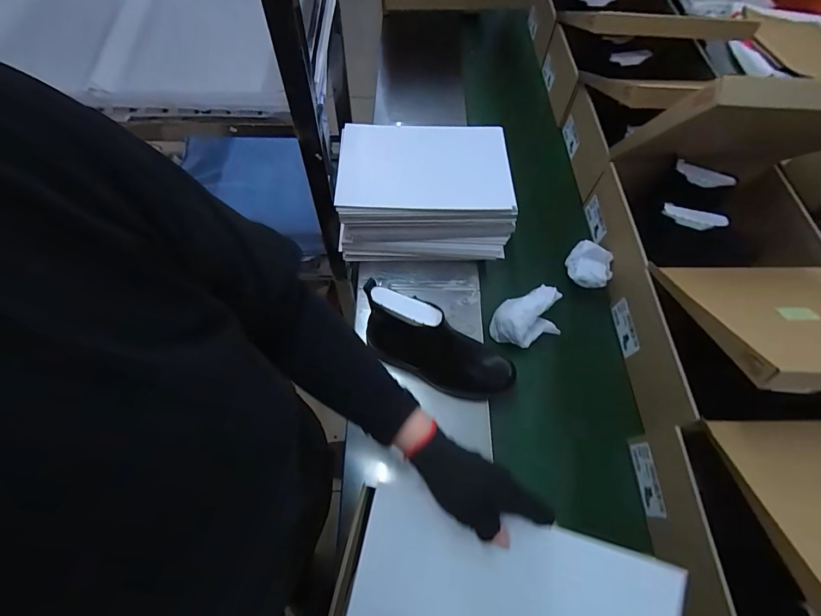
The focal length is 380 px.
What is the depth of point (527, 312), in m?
0.663
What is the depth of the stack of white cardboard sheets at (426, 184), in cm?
73.4
